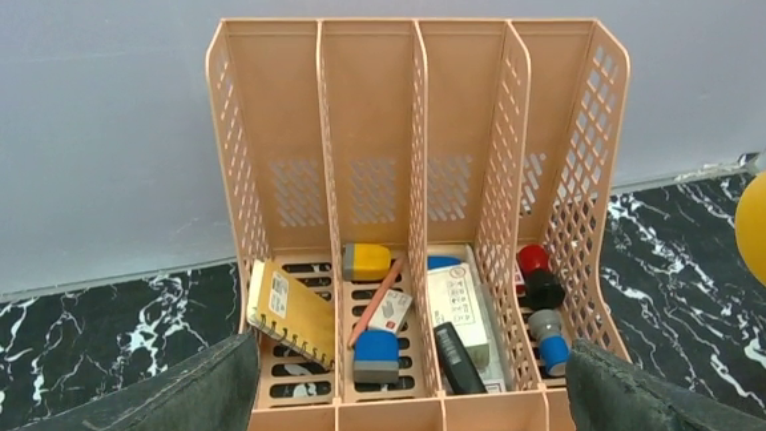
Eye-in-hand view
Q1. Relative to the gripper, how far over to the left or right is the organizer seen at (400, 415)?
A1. 1.1 centimetres to the left.

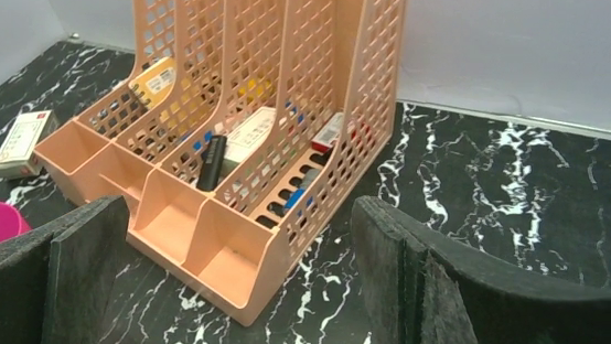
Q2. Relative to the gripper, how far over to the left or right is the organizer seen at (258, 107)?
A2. 1.4 centimetres to the right.

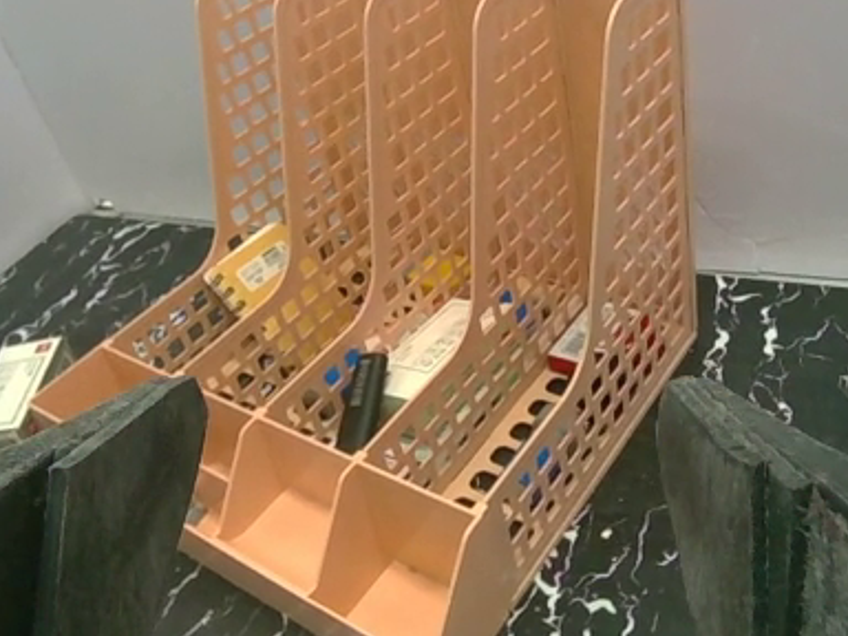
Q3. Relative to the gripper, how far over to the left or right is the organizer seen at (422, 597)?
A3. 1.7 centimetres to the left.

